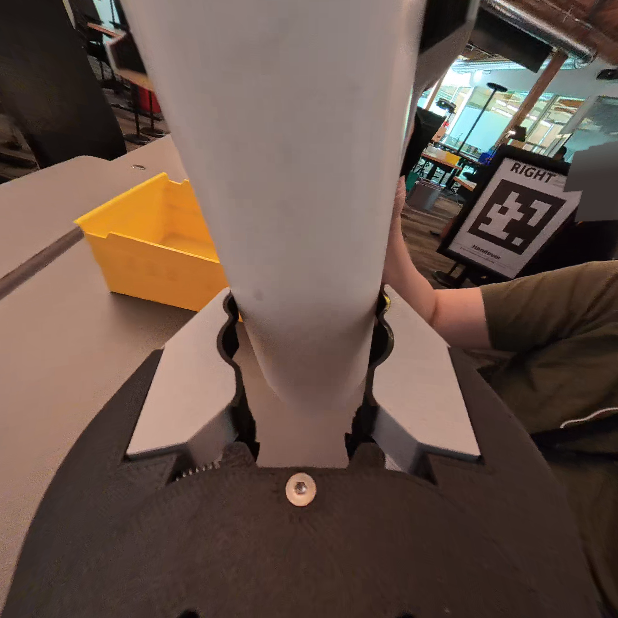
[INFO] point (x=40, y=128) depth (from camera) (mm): 632
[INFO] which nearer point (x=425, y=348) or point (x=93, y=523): point (x=93, y=523)
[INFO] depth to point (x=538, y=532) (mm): 47
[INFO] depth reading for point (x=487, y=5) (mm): 4161
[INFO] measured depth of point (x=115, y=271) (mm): 320
